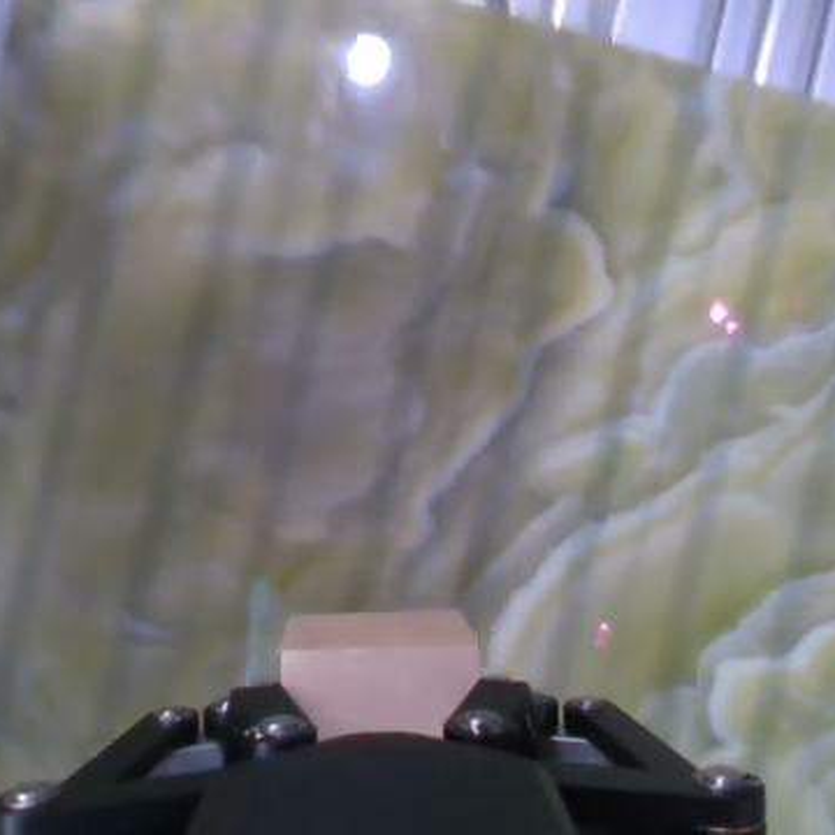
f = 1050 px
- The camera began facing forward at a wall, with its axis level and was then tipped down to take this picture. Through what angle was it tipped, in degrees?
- approximately 87°
